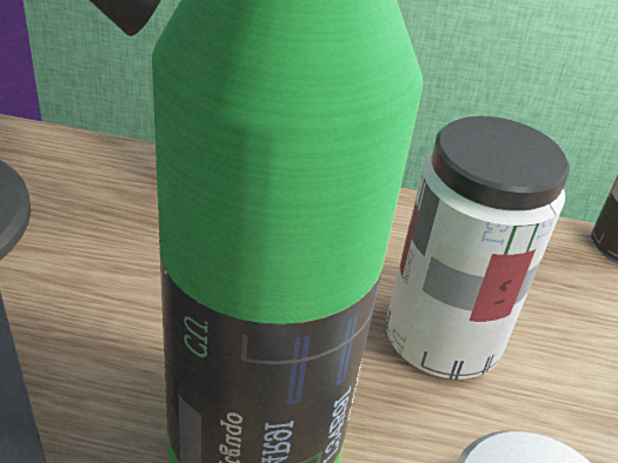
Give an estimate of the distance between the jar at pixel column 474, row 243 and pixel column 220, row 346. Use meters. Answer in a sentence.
I'd say 0.160 m.
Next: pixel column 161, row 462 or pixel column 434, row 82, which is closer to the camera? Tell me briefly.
Pixel column 161, row 462, it seems.
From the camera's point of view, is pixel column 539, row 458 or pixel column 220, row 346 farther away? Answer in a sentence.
Pixel column 539, row 458 is further away.
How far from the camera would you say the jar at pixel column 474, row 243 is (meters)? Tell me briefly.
About 0.365 m.
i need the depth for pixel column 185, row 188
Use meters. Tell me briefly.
Close to 0.227 m.
